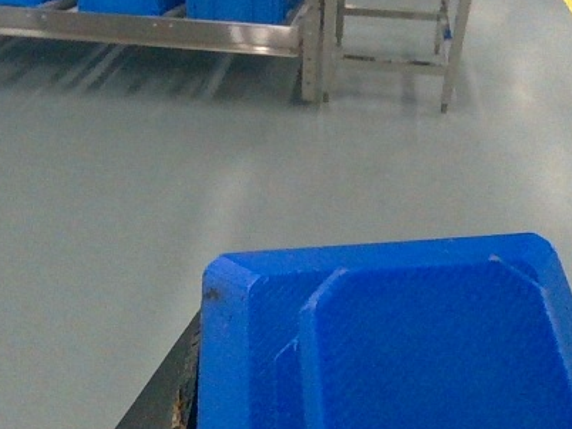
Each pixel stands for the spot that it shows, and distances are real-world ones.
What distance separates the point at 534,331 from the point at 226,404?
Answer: about 3.6 cm
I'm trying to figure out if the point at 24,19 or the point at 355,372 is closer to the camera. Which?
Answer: the point at 355,372
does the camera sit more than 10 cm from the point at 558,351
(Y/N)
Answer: N
